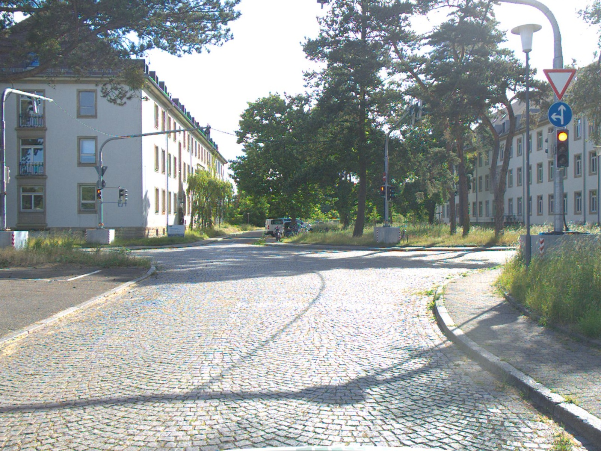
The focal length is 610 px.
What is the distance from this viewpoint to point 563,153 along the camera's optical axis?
6255cm

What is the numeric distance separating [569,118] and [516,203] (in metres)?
64.1

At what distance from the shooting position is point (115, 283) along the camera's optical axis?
1544 cm

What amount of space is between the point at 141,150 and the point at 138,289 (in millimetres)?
34082

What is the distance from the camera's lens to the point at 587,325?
23.9ft

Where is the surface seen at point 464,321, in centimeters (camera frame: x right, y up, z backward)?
(244, -135, -897)

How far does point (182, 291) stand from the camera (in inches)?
538

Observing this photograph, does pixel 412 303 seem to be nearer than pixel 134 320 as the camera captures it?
No

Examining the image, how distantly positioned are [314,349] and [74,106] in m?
44.4

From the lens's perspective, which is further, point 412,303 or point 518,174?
point 518,174

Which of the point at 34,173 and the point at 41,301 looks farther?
the point at 34,173

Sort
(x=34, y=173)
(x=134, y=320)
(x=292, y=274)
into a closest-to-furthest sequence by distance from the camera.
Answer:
1. (x=134, y=320)
2. (x=292, y=274)
3. (x=34, y=173)

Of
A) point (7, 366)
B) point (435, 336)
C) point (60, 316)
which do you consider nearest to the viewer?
point (7, 366)

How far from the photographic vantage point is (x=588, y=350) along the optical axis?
22.3 feet

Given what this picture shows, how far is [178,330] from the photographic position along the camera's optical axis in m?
8.74

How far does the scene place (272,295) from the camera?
12.4m

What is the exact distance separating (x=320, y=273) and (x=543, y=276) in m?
8.48

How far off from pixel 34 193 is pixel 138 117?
1120 centimetres

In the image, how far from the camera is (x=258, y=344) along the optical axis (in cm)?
749

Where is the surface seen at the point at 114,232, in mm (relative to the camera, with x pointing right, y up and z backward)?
(-11757, -409, -38599)

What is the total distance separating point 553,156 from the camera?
64837 mm

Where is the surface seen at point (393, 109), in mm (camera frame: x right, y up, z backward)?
(6128, 7276, -39765)

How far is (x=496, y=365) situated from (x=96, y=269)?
584 inches
